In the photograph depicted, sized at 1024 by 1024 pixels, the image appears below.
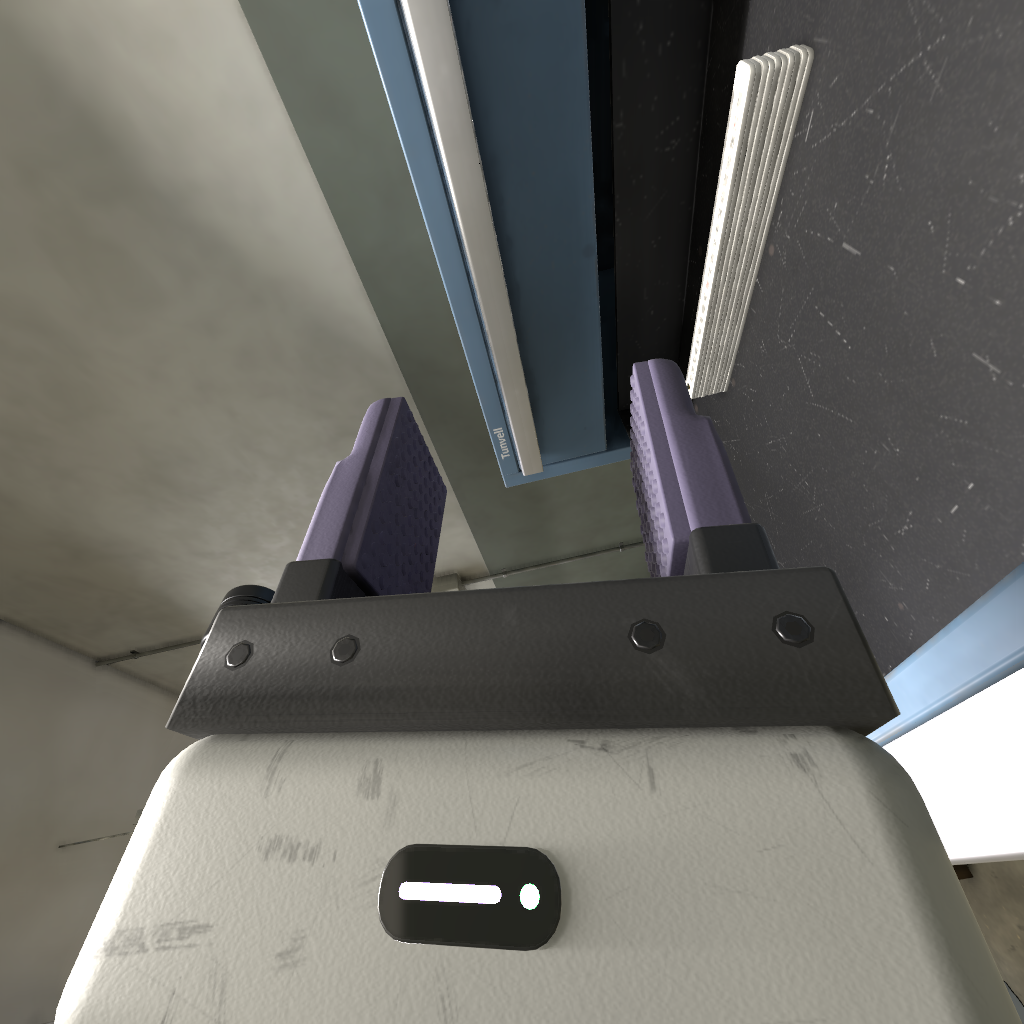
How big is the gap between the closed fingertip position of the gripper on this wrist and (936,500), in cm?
23.1

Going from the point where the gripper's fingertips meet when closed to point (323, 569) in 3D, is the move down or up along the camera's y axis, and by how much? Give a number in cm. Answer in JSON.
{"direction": "down", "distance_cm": 3.2}

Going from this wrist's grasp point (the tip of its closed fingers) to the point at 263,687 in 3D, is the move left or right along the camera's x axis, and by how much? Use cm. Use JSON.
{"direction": "left", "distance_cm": 4.0}

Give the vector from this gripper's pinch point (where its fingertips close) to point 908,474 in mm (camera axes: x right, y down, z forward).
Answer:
(204, 2, 115)

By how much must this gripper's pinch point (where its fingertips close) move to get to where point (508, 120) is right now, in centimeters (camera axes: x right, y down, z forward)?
(-0.6, -24.3, 18.4)

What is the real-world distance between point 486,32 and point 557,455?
360 mm

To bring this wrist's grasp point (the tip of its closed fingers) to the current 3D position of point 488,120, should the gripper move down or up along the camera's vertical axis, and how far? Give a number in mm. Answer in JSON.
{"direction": "up", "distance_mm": 241}

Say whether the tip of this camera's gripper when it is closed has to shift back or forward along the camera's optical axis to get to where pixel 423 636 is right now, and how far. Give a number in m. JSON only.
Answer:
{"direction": "back", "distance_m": 0.062}

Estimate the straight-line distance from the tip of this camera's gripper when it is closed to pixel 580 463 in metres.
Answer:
0.450

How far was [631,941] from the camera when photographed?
0.043 metres

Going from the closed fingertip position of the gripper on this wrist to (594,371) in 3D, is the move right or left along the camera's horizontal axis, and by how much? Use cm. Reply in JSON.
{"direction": "right", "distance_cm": 8.0}

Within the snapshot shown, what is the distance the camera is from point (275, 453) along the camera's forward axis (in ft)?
3.537

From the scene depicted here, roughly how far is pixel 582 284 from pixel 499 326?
0.085 m

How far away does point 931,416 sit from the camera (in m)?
0.223

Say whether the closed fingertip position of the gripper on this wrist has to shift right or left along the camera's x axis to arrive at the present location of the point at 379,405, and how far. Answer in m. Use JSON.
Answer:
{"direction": "left", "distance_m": 0.038}

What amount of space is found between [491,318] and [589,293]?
0.317ft

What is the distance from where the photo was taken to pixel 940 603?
24.3 centimetres

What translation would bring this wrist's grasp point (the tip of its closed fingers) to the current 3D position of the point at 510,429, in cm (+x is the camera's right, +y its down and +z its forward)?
(-0.6, -7.0, 38.7)

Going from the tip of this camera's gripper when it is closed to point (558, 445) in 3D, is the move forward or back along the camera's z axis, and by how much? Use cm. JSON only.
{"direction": "forward", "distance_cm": 41.4}

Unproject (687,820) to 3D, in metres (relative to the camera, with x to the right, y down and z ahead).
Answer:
(0.018, 0.032, 0.048)
